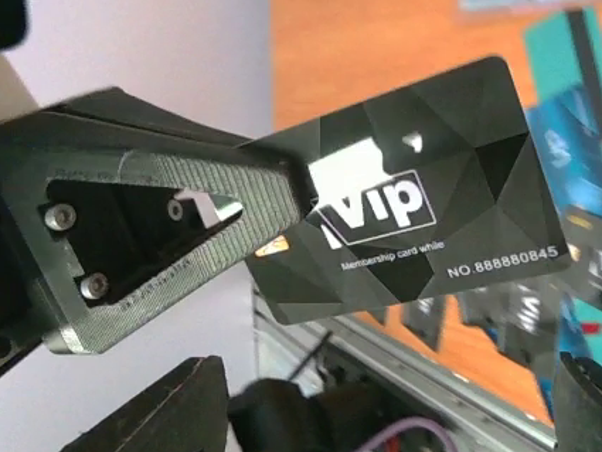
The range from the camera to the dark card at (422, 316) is 0.48 m.
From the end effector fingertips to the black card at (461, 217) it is 0.05 m.
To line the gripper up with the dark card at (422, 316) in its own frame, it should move 0.03 m to the right and 0.24 m down.
